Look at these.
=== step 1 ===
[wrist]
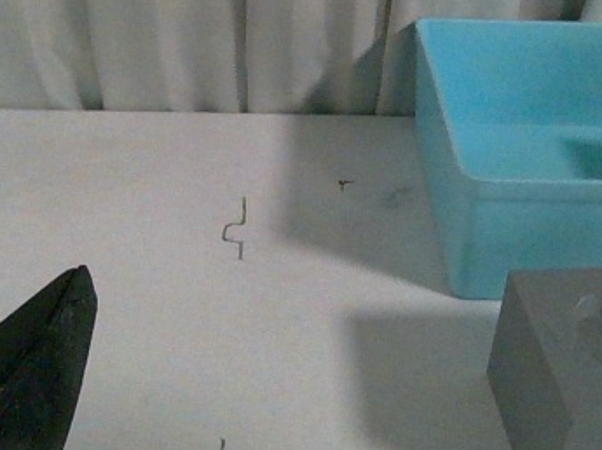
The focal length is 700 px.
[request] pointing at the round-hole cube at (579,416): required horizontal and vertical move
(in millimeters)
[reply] Go 109 mm to the right and 181 mm down.
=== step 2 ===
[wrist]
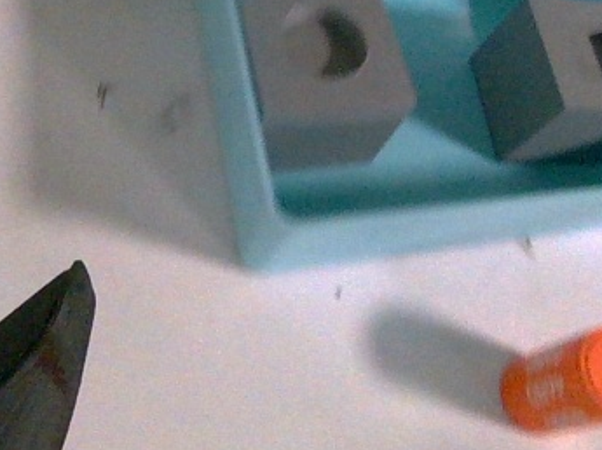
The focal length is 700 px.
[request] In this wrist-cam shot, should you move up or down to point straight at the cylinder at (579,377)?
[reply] Down, as the camera sees it.
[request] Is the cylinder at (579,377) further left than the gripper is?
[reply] no
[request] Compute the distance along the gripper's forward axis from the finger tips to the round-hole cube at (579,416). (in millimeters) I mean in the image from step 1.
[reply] It's 114 mm.
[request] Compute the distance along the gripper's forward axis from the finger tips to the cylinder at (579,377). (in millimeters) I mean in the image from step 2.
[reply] Approximately 161 mm.
